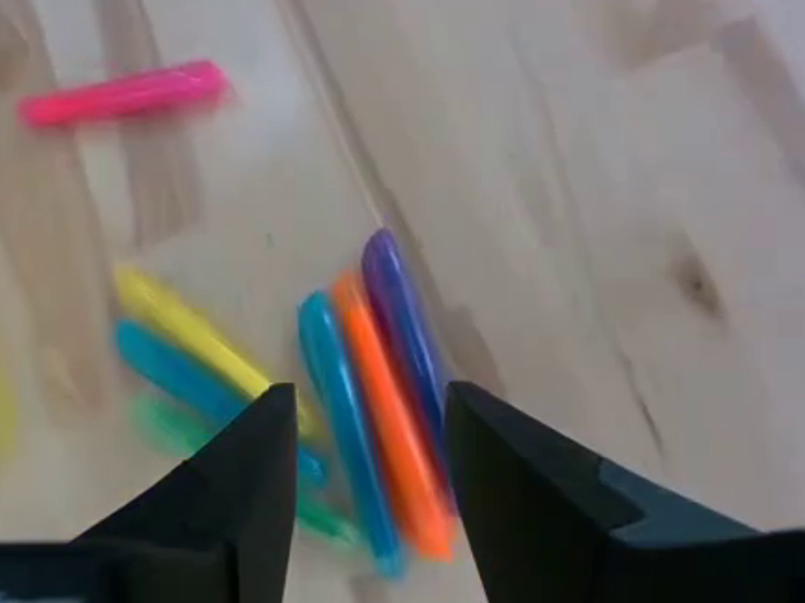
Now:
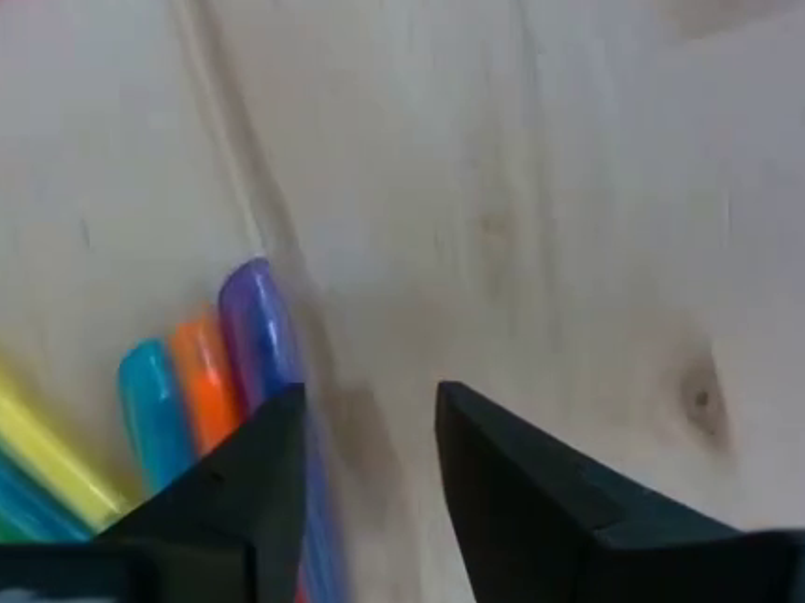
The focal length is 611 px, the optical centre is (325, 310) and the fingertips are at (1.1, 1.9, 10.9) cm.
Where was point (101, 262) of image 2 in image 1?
[280, 251]
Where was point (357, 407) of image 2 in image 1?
[459, 323]
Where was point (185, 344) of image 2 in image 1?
[342, 290]
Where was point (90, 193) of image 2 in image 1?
[272, 211]
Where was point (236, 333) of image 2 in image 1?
[374, 280]
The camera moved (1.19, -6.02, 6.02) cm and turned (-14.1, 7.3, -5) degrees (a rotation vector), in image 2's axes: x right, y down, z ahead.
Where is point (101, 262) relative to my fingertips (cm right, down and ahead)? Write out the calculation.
In image 1: (280, 251)
Lens distortion: small
Corrected for the turn = (280, 251) rotated by (14.1, -7.3, 5) degrees = (208, 82)
Parallax in y = 82 - 262 = -180 px
Pixels from centre = 82 - 310 = -228 px
Depth = (focal length * move down - pixels from centre * move ahead) / parallax = (611 * (-6.02) - (-228) * 6.02) / (-180) = (-3678.22 - (-1372.56)) / (-180) = -2305.66 / (-180) = 12.8 cm
Right of the camera = (x - centre x) * depth / focal length = (101 - 325) * 12.8 / 611 = -4.7 cm
Down from the camera = (y - centre y) * depth / focal length = (262 - 310) * 12.8 / 611 = -1.0 cm
From the fingertips = (right, down, depth) - fingertips = (-4.7, -1.0, 12.8) - (1.1, 1.9, 10.9) = (-5.8, -2.9, 1.9) cm
Is that point where the fingertips would close? no
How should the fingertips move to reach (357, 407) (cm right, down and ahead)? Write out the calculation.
In image 1: (459, 323)
Lens distortion: small
Corrected for the turn = (459, 323) rotated by (14.1, -7.3, 5) degrees = (386, 180)
Parallax in y = 180 - 407 = -227 px
Pixels from centre = 180 - 310 = -130 px
Depth = (focal length * move down - pixels from centre * move ahead) / parallax = (611 * (-6.02) - (-130) * 6.02) / (-227) = (-3678.22 - (-782.6)) / (-227) = -2895.62 / (-227) = 12.8 cm
Right of the camera = (x - centre x) * depth / focal length = (357 - 325) * 12.8 / 611 = 0.7 cm
Down from the camera = (y - centre y) * depth / focal length = (407 - 310) * 12.8 / 611 = 2.0 cm
From the fingertips = (right, down, depth) - fingertips = (0.7, 2.0, 12.8) - (1.1, 1.9, 10.9) = (-0.4, 0.1, 1.9) cm
Is that point where the fingertips would close? no
